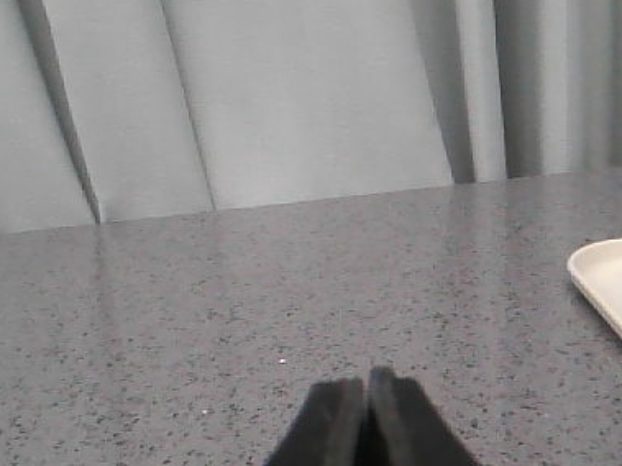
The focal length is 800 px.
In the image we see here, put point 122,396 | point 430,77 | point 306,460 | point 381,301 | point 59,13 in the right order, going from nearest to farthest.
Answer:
point 306,460 < point 122,396 < point 381,301 < point 59,13 < point 430,77

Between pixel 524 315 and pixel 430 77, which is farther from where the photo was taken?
pixel 430 77

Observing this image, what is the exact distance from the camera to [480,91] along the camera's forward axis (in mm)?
616

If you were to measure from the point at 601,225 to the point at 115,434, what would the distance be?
31.9 cm

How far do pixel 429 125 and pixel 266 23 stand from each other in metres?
0.14

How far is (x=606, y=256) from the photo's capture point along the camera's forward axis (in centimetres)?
42.2

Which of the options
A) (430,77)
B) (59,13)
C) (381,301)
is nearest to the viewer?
(381,301)

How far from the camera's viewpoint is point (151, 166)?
623 mm

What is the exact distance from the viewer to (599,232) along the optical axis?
485 millimetres

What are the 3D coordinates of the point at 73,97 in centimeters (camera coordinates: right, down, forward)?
(-17.2, -9.8, 60.1)

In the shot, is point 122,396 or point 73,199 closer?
point 122,396

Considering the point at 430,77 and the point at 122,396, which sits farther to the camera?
the point at 430,77

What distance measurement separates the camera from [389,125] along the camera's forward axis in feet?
2.03

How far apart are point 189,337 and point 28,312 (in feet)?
0.39

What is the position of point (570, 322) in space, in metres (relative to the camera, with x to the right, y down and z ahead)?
(0.122, 0.042, 0.370)

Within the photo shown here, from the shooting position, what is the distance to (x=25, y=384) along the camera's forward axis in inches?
15.19

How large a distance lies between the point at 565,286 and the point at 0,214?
43.3cm

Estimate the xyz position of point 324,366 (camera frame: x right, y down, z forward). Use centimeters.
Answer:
(0.6, 6.0, 36.2)

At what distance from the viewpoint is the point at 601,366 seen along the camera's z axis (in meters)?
0.33

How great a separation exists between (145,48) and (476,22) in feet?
0.80

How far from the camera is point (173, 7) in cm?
60.2

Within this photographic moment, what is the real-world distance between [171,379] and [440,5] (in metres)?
0.37

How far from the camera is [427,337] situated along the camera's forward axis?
0.38m
